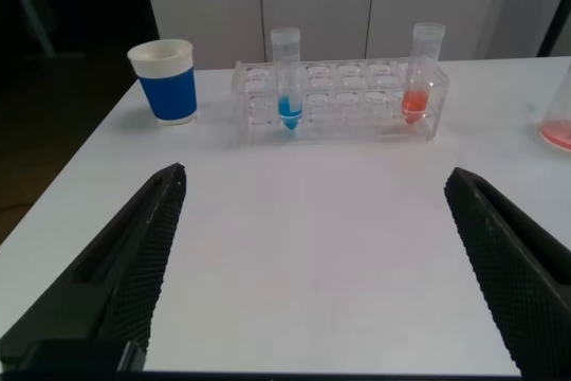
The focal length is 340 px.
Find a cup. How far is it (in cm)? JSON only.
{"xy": [173, 72], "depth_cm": 41.4}
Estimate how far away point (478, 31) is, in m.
1.031
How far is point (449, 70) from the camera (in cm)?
56.2
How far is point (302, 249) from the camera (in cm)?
29.6
